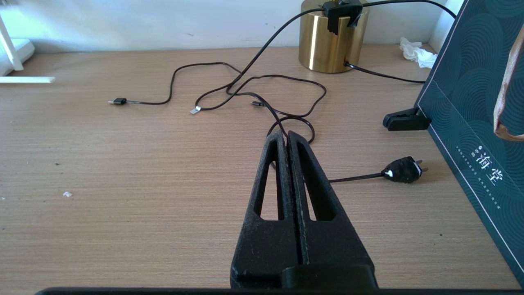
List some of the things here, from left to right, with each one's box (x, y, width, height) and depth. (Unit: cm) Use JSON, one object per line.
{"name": "white plastic object", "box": [0, 76, 55, 8], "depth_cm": 47.2}
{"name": "gold metal cylinder", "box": [299, 0, 70, 73], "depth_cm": 47.6}
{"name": "black power plug", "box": [381, 156, 47, 27], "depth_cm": 33.3}
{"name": "black clip", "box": [383, 107, 48, 24], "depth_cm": 38.8}
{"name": "white crumpled tissue", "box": [400, 37, 37, 31], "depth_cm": 51.7}
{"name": "dark teal box", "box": [416, 0, 108, 287], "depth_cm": 31.1}

